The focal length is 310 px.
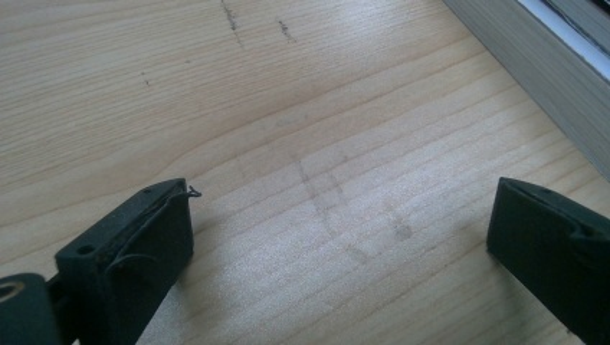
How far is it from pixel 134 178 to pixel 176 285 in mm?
41

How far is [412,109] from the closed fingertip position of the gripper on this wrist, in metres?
0.044

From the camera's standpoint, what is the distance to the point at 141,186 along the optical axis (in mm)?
107

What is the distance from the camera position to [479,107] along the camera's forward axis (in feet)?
0.392

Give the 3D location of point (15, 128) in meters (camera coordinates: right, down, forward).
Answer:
(-0.110, -0.017, 0.118)

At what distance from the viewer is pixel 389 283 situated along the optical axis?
0.301 feet

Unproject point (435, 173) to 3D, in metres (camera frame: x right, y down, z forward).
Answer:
(0.045, 0.000, 0.107)

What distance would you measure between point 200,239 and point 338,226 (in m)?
0.044

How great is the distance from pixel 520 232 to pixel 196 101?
114 mm

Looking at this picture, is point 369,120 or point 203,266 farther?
point 369,120

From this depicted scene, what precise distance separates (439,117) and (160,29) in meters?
0.127

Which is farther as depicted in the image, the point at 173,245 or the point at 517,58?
the point at 517,58

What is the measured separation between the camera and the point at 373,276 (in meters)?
0.093

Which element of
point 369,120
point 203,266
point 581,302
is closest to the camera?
point 581,302

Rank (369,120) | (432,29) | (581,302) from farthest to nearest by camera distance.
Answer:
1. (432,29)
2. (369,120)
3. (581,302)

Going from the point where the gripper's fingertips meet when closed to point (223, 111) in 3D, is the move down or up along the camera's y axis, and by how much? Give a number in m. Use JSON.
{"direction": "up", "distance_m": 0.030}

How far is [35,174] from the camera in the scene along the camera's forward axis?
109 millimetres

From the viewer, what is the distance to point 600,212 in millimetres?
101

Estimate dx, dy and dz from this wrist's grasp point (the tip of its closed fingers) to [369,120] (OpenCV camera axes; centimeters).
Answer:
(1.4, -2.6, 0.5)

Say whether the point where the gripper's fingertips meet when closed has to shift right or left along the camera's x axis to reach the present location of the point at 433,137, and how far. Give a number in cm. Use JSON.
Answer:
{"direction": "right", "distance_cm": 3.7}

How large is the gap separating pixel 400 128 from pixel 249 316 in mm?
82

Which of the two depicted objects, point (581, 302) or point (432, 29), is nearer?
point (581, 302)

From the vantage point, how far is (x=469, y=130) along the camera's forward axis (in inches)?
4.53

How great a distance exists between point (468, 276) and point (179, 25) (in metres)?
0.153

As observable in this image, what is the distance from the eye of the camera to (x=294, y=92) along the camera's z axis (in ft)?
0.406

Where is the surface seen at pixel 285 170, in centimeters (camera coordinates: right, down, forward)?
(-0.6, -0.1, 10.9)

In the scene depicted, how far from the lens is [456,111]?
119 millimetres
